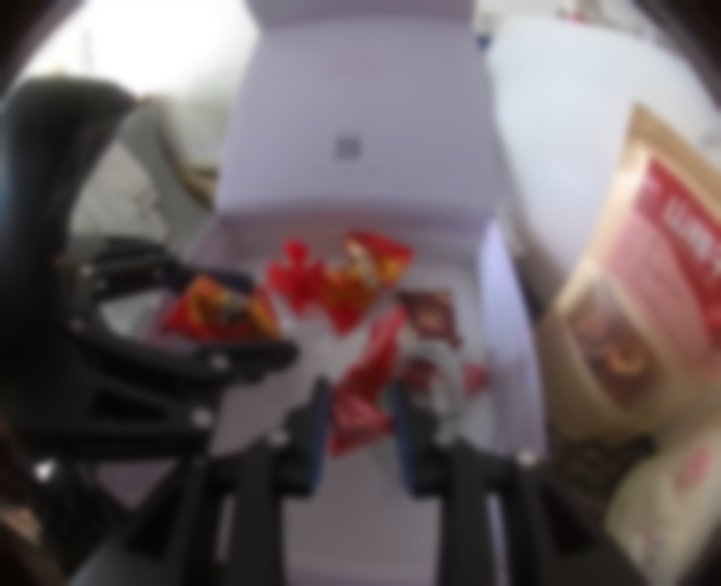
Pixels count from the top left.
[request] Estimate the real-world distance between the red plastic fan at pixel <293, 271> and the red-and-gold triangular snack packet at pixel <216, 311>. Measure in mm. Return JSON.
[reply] {"value_mm": 78}
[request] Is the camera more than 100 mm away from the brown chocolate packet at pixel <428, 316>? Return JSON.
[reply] {"value": true}
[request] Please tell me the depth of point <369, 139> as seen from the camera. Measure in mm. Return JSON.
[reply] {"value_mm": 175}
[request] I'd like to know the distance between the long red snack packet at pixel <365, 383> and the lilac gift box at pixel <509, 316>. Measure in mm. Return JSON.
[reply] {"value_mm": 94}
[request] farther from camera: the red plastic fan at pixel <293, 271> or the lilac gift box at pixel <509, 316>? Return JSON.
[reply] {"value": "red plastic fan"}
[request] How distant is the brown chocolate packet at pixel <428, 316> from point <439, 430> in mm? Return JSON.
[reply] {"value_mm": 107}
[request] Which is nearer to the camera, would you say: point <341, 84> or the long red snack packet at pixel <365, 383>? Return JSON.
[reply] {"value": "long red snack packet at pixel <365, 383>"}
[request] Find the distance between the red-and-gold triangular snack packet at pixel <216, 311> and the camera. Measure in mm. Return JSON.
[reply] {"value_mm": 123}
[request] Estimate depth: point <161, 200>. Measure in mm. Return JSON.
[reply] {"value_mm": 610}
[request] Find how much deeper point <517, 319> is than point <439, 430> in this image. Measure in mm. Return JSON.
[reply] {"value_mm": 48}
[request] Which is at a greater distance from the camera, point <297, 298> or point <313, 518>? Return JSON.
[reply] {"value": "point <297, 298>"}
